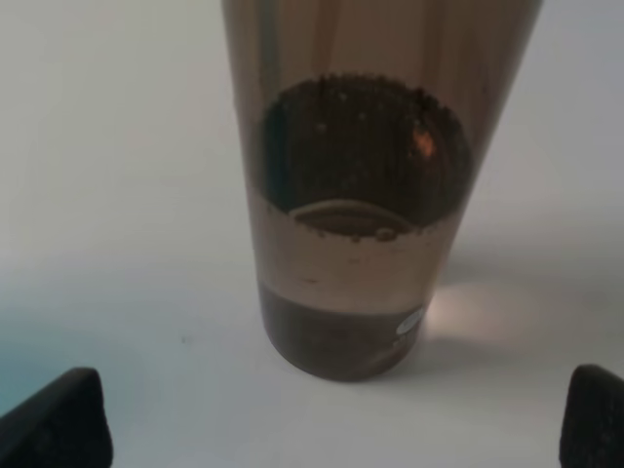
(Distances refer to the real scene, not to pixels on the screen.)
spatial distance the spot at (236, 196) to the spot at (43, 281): 9 centimetres.
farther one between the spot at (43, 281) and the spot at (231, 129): The spot at (231, 129).
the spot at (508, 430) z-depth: 22 centimetres.
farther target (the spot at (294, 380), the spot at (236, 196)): The spot at (236, 196).
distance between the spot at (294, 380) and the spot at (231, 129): 14 centimetres.
